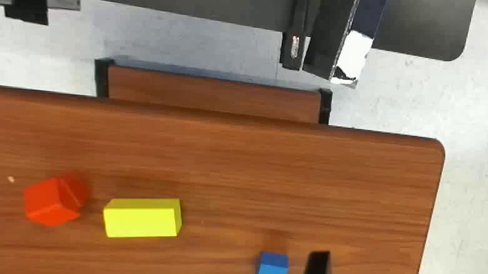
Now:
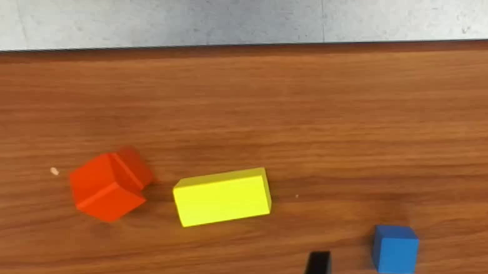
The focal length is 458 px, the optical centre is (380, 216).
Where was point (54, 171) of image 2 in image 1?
[10, 179]
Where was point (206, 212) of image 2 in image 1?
[128, 229]
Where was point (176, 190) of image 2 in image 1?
[106, 209]
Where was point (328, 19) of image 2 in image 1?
hidden
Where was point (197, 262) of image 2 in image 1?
[117, 259]
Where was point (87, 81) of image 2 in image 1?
[47, 119]
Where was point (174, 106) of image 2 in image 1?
[114, 146]
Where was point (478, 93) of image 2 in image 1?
[349, 170]
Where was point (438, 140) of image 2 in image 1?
[316, 197]
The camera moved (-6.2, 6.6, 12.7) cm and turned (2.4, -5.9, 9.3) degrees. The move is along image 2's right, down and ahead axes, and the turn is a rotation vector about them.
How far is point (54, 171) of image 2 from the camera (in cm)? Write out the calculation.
Match in image 1: (10, 179)
Lens distortion: small
Without the rotation = (10, 179) rotated by (-2.4, 5.9, -9.3) degrees = (82, 252)
Shift in y = 252 - 171 = 81 px
Pixels from centre = 252 - 216 = 36 px
Depth = (focal length × move down - pixels from centre × move ahead) / shift = (458 × 6.6 - 36 × 12.7) / 81 = (3022.8 - 457.2) / 81 = 2565.6 / 81 = 31.7 cm
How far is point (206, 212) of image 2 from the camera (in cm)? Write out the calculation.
Match in image 1: (128, 229)
Lens distortion: small
Without the rotation = (128, 229) rotated by (-2.4, 5.9, -9.3) degrees = (192, 282)
Shift in y = 282 - 212 = 70 px
Pixels from centre = 282 - 216 = 66 px
Depth = (focal length × move down - pixels from centre × move ahead) / shift = (458 × 6.6 - 66 × 12.7) / 70 = (3022.8 - 838.2) / 70 = 2184.6 / 70 = 31.2 cm
